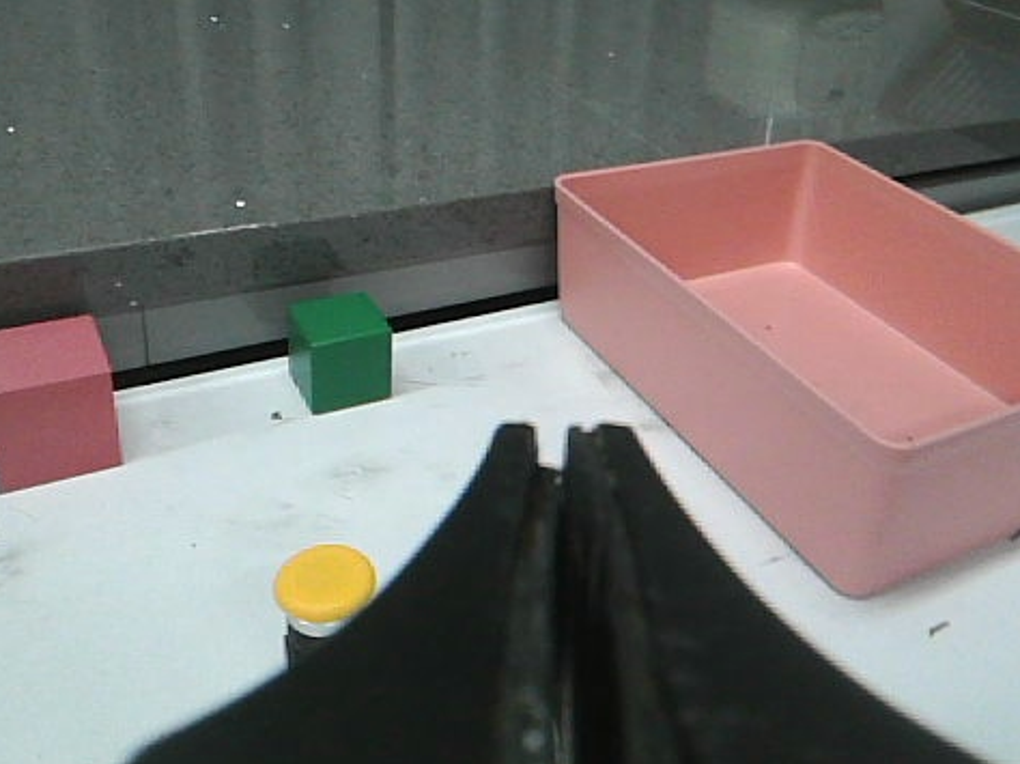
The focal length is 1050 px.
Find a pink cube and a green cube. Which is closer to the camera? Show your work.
Pink cube: pixel (41, 373), depth ~ 52.7 cm
Green cube: pixel (338, 334), depth ~ 60.1 cm
Comparison: 52.7 < 60.1
Closer to the camera: pink cube
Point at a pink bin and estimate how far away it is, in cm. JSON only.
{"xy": [902, 384], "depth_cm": 70.0}
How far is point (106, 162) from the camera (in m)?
0.667
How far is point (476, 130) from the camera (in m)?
0.783
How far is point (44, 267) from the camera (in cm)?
56.4
